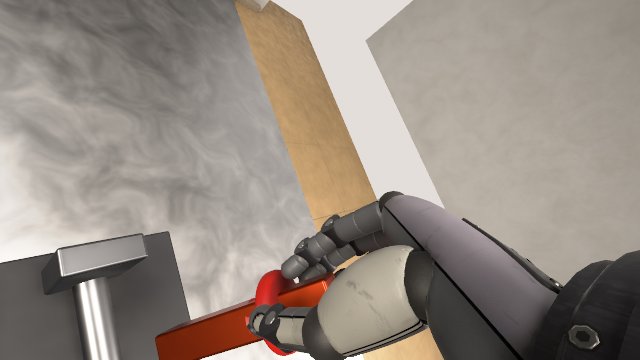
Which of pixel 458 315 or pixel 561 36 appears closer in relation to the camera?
pixel 458 315

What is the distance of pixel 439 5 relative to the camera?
4.319m

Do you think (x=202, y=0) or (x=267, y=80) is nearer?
(x=202, y=0)

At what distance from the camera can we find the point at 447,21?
426.1 cm

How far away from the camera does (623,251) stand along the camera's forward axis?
3.246m

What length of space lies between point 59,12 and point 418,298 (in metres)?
0.511

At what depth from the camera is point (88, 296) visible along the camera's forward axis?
0.187 metres

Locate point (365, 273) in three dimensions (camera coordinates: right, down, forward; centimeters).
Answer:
(1.3, 2.7, 8.0)

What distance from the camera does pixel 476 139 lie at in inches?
161.46

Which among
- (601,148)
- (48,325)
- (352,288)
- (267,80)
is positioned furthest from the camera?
(601,148)

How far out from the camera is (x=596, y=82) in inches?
130.50

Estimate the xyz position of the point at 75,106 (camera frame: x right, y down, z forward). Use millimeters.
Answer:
(-283, -85, 315)

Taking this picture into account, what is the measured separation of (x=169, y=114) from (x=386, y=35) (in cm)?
529.7

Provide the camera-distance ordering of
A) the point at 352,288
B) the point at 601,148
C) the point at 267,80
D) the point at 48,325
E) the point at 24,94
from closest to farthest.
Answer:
1. the point at 352,288
2. the point at 48,325
3. the point at 24,94
4. the point at 267,80
5. the point at 601,148

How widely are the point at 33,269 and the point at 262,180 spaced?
1.037 ft

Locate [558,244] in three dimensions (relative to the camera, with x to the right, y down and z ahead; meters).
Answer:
(3.159, 0.854, 3.596)

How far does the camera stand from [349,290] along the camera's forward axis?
8.0 centimetres

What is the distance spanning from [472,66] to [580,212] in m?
2.438

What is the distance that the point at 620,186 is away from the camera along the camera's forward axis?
10.616ft

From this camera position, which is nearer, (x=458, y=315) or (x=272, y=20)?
(x=458, y=315)

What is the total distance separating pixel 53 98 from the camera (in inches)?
11.88

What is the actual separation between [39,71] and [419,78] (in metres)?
4.950

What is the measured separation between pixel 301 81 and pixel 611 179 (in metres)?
3.874
